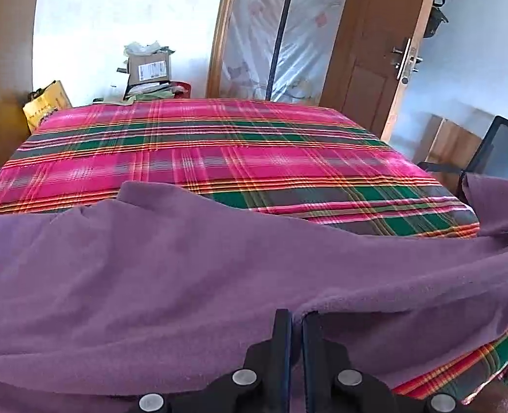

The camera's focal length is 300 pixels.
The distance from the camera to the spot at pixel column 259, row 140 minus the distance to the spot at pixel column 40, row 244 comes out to 0.29 metres.
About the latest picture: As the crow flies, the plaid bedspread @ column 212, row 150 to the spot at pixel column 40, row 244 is 0.29 metres.
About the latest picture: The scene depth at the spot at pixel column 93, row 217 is 0.24 metres.
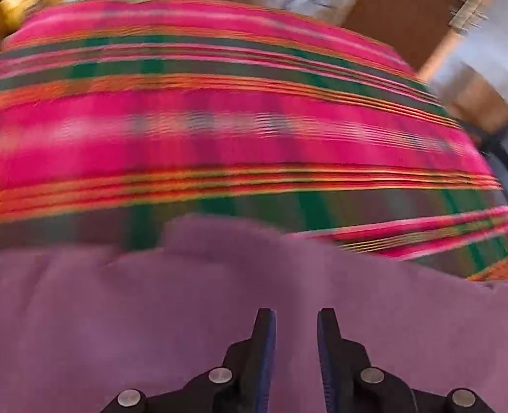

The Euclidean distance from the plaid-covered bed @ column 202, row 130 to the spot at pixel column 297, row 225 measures 0.12 metres.
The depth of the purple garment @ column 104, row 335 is 0.14 metres.
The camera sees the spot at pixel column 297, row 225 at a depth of 0.23 metres.
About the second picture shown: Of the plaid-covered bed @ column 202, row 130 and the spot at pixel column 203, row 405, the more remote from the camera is the plaid-covered bed @ column 202, row 130.
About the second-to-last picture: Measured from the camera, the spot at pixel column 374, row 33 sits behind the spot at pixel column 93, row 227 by 1.00 metres.
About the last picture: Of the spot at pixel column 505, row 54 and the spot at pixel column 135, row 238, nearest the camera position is the spot at pixel column 135, row 238.
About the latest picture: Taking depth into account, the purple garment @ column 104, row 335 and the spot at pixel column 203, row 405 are 0.10 metres apart.
